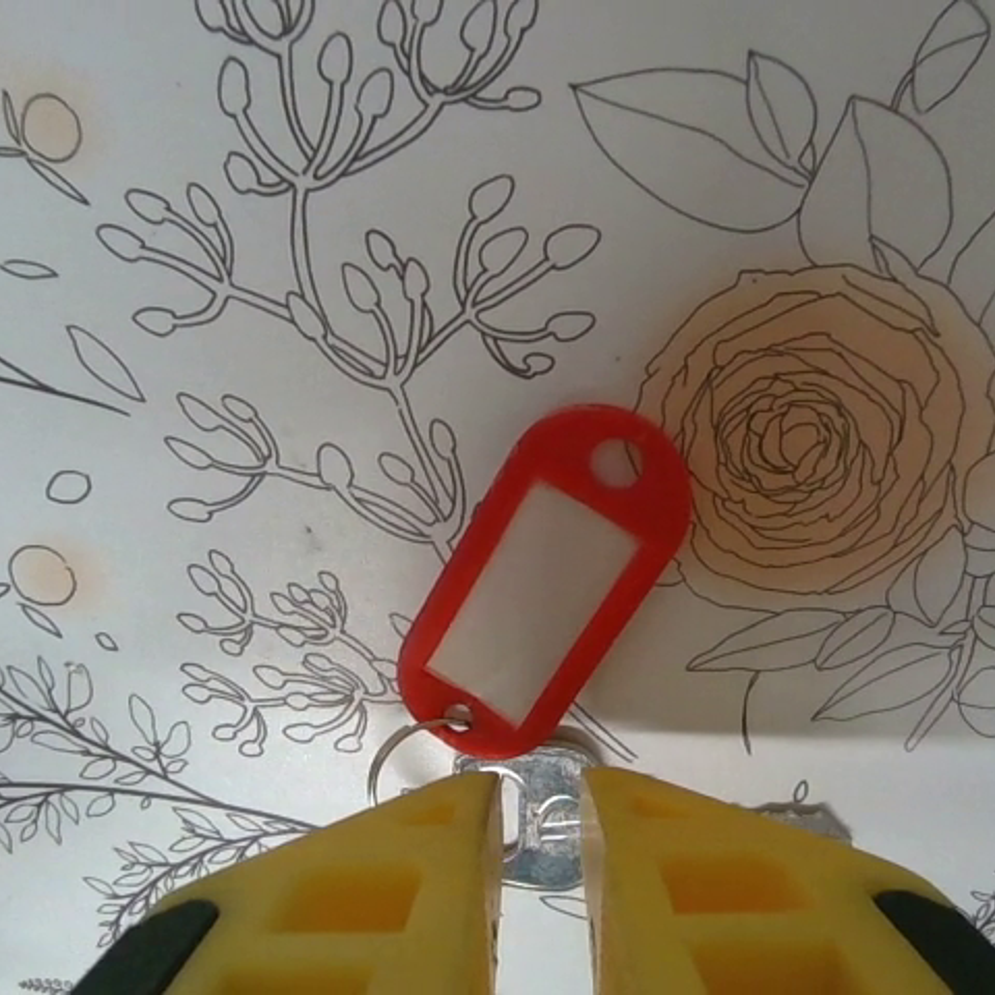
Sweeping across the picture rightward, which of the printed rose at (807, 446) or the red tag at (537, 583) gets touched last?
the printed rose
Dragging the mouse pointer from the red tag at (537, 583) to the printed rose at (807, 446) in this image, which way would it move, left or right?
right
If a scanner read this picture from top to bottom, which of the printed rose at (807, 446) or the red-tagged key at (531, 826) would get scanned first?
the printed rose
